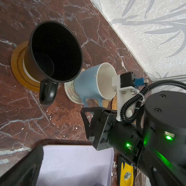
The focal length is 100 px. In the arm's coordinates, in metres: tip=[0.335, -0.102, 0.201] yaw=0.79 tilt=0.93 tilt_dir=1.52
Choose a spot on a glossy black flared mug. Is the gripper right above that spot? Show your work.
Glossy black flared mug: pixel (54, 53)
Spot straight below the gripper: (30, 124)
Gap right in the image ≈ 0.029 m
Gap up in the image ≈ 0.146 m
Image right, in the arm's axes = (cos(yaw), sin(yaw)) = (cos(0.79), sin(0.79)) = (0.704, 0.710)
Image up, in the arm's axes = (-sin(yaw), cos(yaw)) = (-0.710, 0.704)
Move = gap right × image right + gap up × image up = 0.029 × (0.704, 0.710) + 0.146 × (-0.710, 0.704) = (-0.083, 0.123) m
Goal = tip + move = (0.335, -0.102) + (-0.083, 0.123) = (0.252, 0.021) m
Distance to move = √((-0.083)² + 0.123²) = 0.148 m
Lined up (within 0.02 m)? 0.148 ≥ 0.02, so no
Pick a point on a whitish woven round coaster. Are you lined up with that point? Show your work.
Whitish woven round coaster: pixel (71, 93)
Spot straight below the gripper: (30, 124)
Gap right in the image ≈ 0.099 m
Gap up in the image ≈ 0.070 m
Image right, in the arm's axes = (cos(yaw), sin(yaw)) = (cos(0.79), sin(0.79)) = (0.704, 0.710)
Image up, in the arm's axes = (-sin(yaw), cos(yaw)) = (-0.710, 0.704)
Move = gap right × image right + gap up × image up = 0.099 × (0.704, 0.710) + 0.070 × (-0.710, 0.704) = (0.020, 0.120) m
Goal = tip + move = (0.335, -0.102) + (0.020, 0.120) = (0.355, 0.018) m
Distance to move = √(0.020² + 0.120²) = 0.122 m
Lined up (within 0.02 m)? 0.122 ≥ 0.02, so no
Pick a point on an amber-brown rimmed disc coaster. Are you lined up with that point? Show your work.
Amber-brown rimmed disc coaster: pixel (17, 64)
Spot straight below the gripper: (30, 124)
Gap right in the image ≈ -0.032 m
Gap up in the image ≈ 0.115 m
Image right, in the arm's axes = (cos(yaw), sin(yaw)) = (cos(0.79), sin(0.79)) = (0.704, 0.710)
Image up, in the arm's axes = (-sin(yaw), cos(yaw)) = (-0.710, 0.704)
Move = gap right × image right + gap up × image up = -0.032 × (0.704, 0.710) + 0.115 × (-0.710, 0.704) = (-0.104, 0.058) m
Goal = tip + move = (0.335, -0.102) + (-0.104, 0.058) = (0.231, -0.044) m
Distance to move = √((-0.104)² + 0.058²) = 0.119 m
Lined up (within 0.02 m)? 0.119 ≥ 0.02, so no
